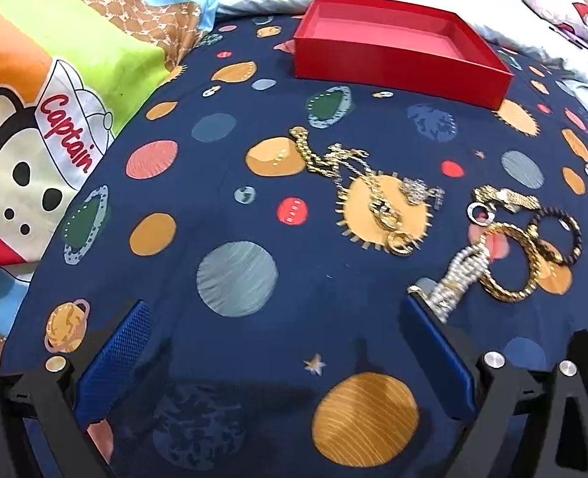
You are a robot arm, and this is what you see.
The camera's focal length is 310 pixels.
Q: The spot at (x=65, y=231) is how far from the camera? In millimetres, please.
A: 194 mm
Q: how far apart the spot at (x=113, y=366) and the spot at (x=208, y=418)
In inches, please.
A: 3.0 in
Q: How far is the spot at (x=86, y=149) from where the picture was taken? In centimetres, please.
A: 23.4 cm
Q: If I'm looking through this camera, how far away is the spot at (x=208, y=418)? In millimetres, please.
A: 134 mm
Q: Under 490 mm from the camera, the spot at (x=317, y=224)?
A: yes
